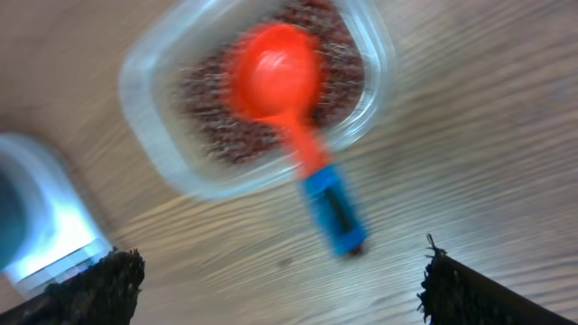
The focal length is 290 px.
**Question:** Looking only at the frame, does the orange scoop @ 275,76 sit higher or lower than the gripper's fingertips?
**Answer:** higher

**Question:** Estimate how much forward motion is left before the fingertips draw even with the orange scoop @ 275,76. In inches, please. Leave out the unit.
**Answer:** 5.0

